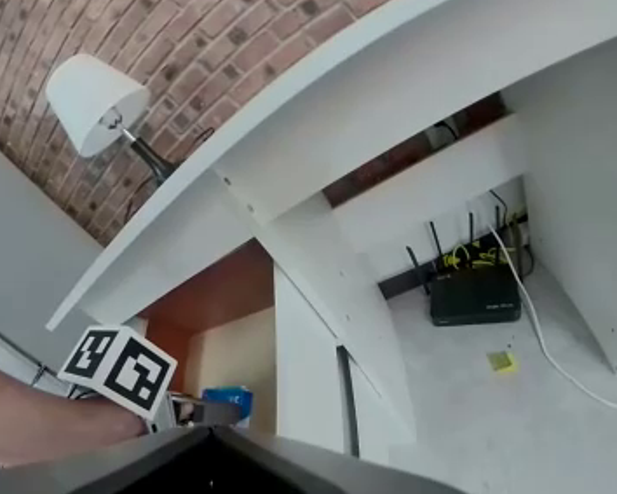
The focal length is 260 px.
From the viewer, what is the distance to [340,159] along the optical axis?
0.722 ft

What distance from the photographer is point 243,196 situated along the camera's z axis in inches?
9.28

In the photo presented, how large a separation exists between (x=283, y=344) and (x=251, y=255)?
0.122 metres

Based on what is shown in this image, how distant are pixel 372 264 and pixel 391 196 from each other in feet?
0.757

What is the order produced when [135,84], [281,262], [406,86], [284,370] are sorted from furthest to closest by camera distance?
[135,84] → [281,262] → [284,370] → [406,86]

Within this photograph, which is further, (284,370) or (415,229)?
(415,229)

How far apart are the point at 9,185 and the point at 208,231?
0.930 m

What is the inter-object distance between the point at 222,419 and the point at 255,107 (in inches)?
12.15

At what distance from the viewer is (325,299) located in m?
0.317

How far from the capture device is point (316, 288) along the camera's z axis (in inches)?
12.01

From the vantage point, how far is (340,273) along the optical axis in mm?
465

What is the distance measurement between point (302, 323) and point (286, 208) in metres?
0.122

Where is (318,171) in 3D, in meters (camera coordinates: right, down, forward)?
(0.009, -0.061, 0.225)

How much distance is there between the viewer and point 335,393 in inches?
11.05

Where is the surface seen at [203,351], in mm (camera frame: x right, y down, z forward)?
(-183, 186, 418)

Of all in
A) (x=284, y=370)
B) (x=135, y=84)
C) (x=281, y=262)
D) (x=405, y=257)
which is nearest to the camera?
(x=284, y=370)

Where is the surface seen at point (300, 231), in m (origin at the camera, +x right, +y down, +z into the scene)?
(-0.010, -0.020, 0.352)

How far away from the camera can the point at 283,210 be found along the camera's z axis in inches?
9.72

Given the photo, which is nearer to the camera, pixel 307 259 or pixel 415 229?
pixel 307 259

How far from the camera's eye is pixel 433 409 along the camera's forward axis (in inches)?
24.77

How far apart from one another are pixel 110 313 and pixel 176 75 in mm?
646

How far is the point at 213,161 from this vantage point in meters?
0.152

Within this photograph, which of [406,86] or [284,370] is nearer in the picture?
[406,86]
